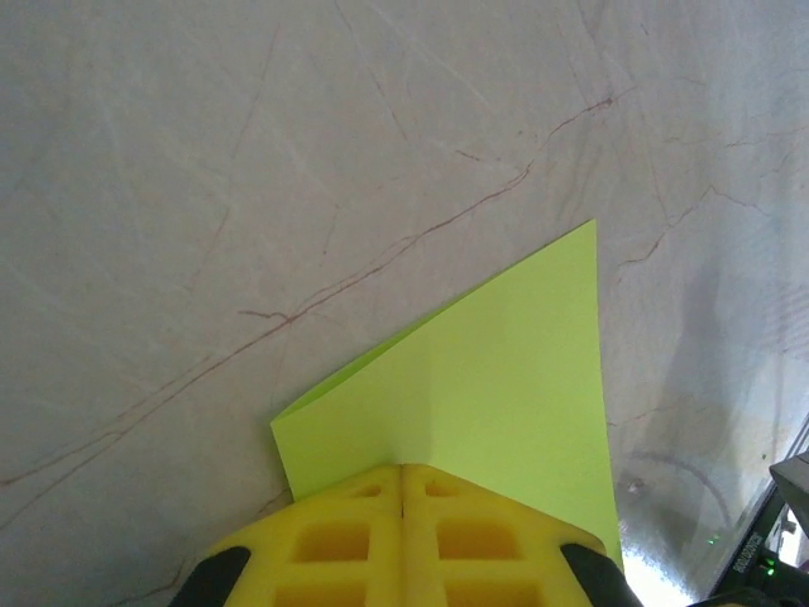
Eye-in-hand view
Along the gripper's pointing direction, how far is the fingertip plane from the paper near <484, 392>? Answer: 0.8 inches
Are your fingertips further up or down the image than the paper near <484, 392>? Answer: Down
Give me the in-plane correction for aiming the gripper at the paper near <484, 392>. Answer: Right by 0.7 inches / up by 0.3 inches
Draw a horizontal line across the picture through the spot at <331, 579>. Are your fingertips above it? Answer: Yes
